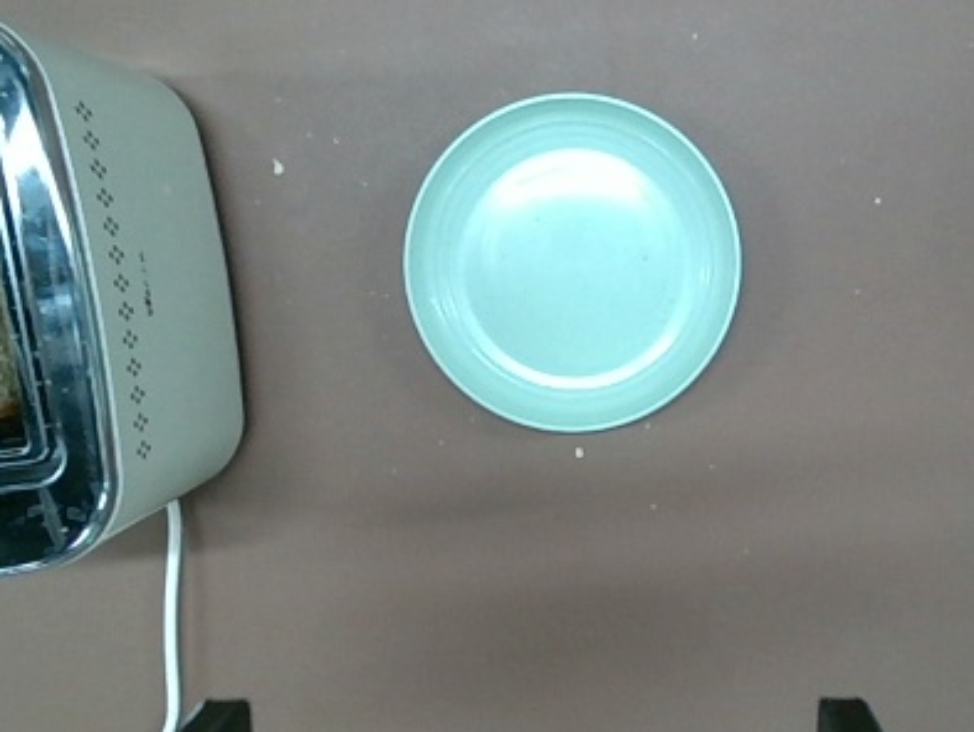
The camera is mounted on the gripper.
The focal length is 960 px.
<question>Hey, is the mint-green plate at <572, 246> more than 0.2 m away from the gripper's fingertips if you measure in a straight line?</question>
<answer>yes</answer>
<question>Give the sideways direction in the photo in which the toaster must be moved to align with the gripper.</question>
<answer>right</answer>
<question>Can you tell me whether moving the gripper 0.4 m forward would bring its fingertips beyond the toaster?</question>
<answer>yes</answer>
